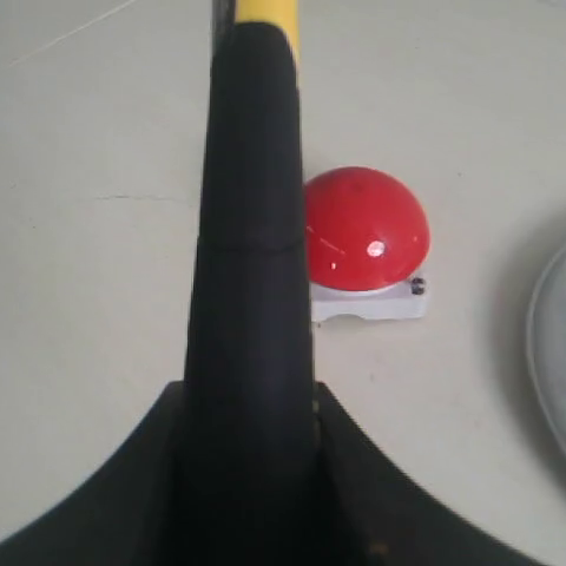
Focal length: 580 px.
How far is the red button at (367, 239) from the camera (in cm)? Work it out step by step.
Actual span: about 7.4 cm
Edge pixels: (366, 168), (369, 288)
Apparent span = sqrt((369 - 366)^2 + (288 - 168)^2) = 120 px
Depth = focal length * actual span / apparent span = 580 * 7.4 / 120 = 35.8 cm
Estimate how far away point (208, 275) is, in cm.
9.2
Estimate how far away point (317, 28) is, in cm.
57.7
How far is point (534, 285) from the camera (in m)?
0.36
